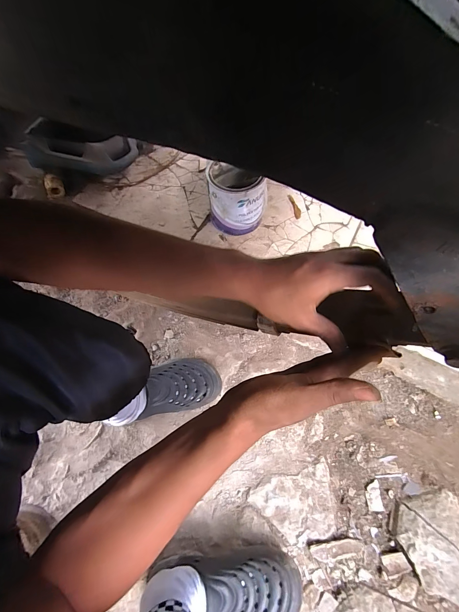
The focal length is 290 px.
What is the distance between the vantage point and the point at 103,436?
61.0 centimetres

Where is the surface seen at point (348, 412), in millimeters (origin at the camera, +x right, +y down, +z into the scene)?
(261, 234, 622)

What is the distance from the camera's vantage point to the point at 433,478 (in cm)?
56.9

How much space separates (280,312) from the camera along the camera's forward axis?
0.299 m

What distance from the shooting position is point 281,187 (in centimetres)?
91.3

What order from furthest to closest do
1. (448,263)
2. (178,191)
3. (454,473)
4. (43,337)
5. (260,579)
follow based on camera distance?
1. (178,191)
2. (454,473)
3. (260,579)
4. (43,337)
5. (448,263)

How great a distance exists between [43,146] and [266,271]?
952mm

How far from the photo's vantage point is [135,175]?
0.977 m

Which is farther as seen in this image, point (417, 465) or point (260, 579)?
point (417, 465)

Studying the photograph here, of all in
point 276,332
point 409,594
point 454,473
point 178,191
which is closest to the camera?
point 276,332

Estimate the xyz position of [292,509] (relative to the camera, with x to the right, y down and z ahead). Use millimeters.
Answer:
(120, 390, 531)

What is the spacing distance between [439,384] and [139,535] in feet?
2.185

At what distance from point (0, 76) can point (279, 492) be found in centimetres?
66.3

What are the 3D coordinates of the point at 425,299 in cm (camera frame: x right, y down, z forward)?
(15.1, -0.4, 22.4)

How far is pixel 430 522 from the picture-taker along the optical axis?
0.525 m

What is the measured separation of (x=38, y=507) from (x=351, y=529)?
2.063ft

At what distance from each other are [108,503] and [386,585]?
0.554m

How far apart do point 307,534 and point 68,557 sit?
1.445 ft

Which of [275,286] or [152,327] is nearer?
[275,286]

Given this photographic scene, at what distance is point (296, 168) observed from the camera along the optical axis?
0.178 metres

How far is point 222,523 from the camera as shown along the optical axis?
1.761 feet

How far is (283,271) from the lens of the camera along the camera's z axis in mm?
289
